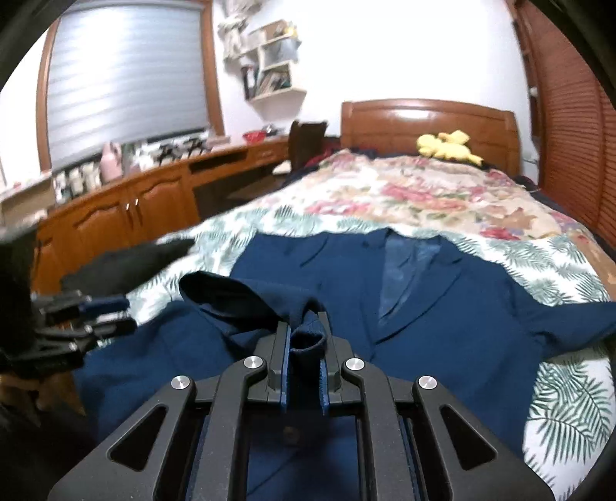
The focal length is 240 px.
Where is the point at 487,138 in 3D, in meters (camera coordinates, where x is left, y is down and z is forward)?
(-1.359, -0.852, 1.164)

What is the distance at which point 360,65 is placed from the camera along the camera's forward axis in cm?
147.2

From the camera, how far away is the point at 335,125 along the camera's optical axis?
1862mm

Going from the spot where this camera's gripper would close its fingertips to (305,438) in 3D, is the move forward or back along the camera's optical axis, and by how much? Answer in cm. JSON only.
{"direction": "forward", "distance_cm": 2.8}

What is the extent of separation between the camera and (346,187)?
3.340 feet

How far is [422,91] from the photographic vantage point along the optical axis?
4.425 ft

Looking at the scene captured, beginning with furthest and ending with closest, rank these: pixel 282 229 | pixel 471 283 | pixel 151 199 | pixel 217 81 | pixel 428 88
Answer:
pixel 217 81 → pixel 428 88 → pixel 151 199 → pixel 282 229 → pixel 471 283

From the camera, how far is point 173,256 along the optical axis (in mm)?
501

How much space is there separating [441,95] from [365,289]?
6.127 feet

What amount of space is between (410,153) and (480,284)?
141.6 centimetres

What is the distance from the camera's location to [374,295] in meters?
0.354

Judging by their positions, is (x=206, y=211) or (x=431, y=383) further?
(x=206, y=211)

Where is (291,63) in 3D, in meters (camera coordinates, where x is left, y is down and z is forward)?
(0.082, -1.659, 1.547)

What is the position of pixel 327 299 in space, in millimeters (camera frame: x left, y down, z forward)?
(-40, 66, 352)

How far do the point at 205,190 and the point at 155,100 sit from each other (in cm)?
89.4

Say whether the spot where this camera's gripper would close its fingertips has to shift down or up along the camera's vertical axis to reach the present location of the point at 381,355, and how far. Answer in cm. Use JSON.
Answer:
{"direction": "down", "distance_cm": 7.8}

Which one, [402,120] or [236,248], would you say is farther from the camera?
[402,120]

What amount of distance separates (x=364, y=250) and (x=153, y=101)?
182.9cm

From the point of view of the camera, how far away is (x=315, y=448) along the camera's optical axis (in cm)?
15.0

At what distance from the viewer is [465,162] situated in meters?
1.199

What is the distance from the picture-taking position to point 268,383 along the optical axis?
76mm

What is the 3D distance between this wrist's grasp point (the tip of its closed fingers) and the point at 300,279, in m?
0.263

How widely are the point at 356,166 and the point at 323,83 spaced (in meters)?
1.018

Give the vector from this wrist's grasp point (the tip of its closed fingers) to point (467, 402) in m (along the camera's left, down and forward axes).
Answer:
(-0.162, 0.107, 0.026)

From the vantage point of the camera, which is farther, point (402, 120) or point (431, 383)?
point (402, 120)

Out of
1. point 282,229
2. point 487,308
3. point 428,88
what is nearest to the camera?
point 487,308

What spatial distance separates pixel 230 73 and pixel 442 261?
230.1 cm
